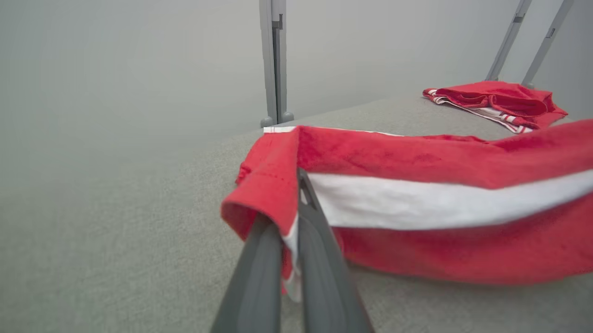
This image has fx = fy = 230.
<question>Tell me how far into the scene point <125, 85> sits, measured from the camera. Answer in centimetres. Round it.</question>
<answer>47 cm</answer>
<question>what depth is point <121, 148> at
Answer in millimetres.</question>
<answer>527 mm</answer>
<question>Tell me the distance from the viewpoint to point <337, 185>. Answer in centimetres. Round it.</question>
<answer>11 cm</answer>
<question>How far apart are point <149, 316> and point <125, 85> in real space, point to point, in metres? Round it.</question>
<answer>0.49 m</answer>
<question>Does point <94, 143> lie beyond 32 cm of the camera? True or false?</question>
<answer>True</answer>
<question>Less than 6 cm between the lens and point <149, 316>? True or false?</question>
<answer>False</answer>
